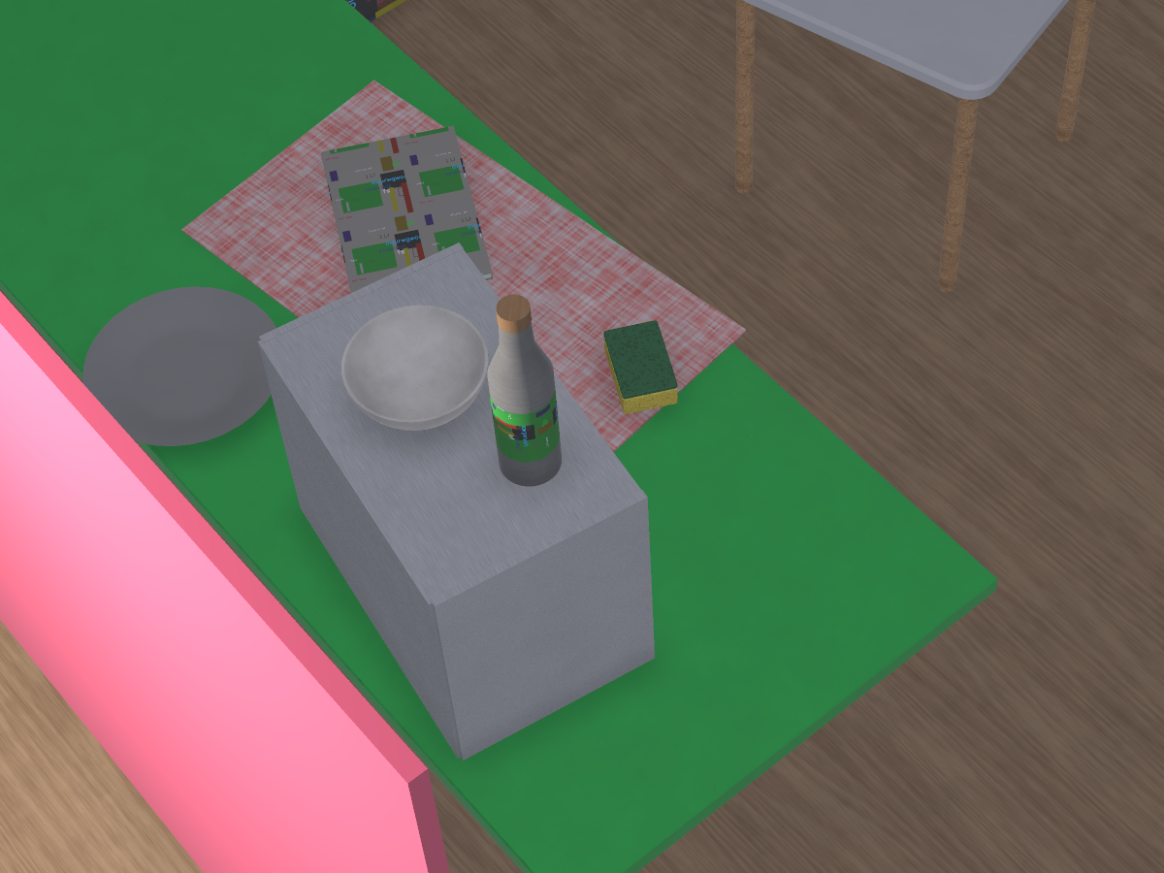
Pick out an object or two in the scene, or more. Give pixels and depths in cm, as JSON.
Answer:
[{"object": "plate", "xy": [180, 366], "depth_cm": 272.8}, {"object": "sponge", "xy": [640, 367], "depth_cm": 265.3}]

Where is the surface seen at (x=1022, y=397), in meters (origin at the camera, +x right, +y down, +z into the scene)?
(0.670, -0.060, 3.620)

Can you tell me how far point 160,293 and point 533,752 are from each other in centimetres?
74.3

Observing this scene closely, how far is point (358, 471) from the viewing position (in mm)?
2268

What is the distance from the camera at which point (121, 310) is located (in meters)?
2.756

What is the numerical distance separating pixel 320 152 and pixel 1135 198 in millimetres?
1526

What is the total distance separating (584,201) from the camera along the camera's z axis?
3.894 m

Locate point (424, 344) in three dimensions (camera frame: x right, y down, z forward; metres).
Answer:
(-0.154, -0.090, 2.335)

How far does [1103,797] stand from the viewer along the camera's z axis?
3.222 metres

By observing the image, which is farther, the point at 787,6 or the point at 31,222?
the point at 787,6

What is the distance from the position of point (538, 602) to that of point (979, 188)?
183.0cm

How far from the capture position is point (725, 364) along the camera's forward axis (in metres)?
2.697

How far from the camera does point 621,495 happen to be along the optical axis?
2.237 metres

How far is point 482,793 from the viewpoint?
2.394 m

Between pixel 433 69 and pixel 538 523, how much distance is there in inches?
78.97

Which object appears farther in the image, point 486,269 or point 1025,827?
point 1025,827

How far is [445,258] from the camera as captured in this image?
2418 mm

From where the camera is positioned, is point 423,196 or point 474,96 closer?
point 423,196
